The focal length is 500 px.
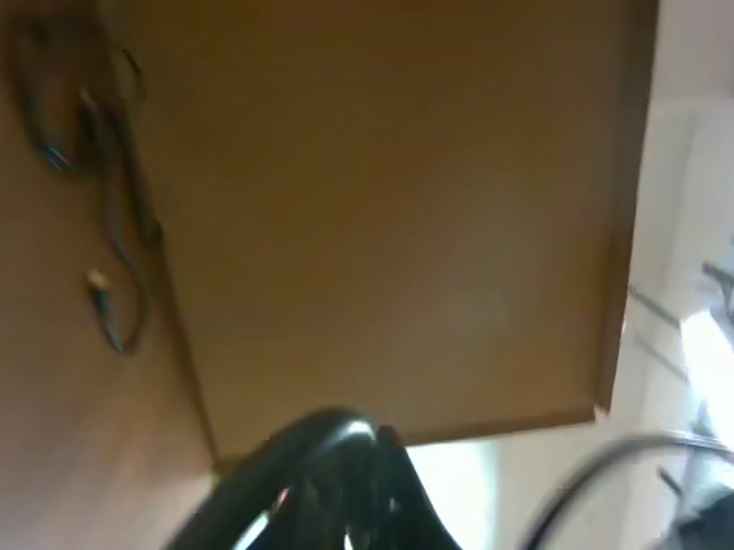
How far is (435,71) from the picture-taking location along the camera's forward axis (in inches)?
29.71

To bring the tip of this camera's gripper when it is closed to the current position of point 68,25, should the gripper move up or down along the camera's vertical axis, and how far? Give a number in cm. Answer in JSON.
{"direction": "up", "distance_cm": 31.0}

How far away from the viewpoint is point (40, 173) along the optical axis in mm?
445

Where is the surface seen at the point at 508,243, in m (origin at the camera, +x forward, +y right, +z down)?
(0.851, 0.242, -0.054)

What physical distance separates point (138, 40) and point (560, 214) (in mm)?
705

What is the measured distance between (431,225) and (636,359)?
7.853ft

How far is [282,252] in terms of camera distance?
83.4cm

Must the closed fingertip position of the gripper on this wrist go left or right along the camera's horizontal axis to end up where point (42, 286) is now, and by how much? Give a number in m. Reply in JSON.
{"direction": "left", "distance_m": 0.277}

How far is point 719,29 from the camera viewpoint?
185.5cm

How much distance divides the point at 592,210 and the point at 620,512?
2.947 meters

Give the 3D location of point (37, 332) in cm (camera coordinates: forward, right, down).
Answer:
(40.3, -27.0, 4.7)

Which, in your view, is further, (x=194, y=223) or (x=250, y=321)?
(x=250, y=321)

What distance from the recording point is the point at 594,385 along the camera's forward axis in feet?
3.266

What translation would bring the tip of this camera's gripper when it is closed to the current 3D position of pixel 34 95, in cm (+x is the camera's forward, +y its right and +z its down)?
(35.5, -30.3, -19.8)

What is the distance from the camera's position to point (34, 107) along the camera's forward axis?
0.447 m

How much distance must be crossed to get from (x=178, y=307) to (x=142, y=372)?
212mm

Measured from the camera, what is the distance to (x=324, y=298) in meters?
0.865

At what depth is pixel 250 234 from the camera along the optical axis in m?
0.820

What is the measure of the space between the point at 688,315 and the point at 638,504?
1.283m

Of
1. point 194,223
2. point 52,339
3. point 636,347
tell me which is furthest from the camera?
point 636,347

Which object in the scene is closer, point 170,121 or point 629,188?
point 170,121

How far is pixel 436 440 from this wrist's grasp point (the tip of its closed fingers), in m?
0.932

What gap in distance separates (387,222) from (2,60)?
54.5 centimetres

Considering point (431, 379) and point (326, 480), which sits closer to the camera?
point (326, 480)

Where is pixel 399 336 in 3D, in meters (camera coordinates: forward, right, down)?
(0.901, 0.059, 0.112)

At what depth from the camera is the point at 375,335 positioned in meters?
0.896

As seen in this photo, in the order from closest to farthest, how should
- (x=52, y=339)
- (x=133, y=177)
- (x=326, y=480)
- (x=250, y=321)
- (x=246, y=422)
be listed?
(x=326, y=480) < (x=52, y=339) < (x=133, y=177) < (x=250, y=321) < (x=246, y=422)
